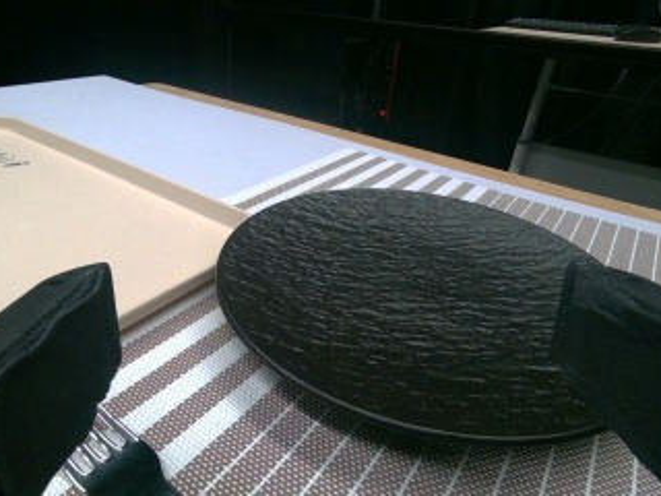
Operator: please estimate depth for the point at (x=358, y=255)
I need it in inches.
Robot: That's 10.6 in.
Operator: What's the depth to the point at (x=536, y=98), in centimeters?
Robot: About 152.7 cm.
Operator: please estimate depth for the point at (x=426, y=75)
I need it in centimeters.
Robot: 181.4 cm.
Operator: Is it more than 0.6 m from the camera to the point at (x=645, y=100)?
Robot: yes
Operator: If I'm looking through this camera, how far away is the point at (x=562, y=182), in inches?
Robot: The camera is 63.0 in from the point at (x=562, y=182).
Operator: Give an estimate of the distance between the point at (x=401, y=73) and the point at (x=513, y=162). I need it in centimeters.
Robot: Roughly 59.4 cm in a straight line.
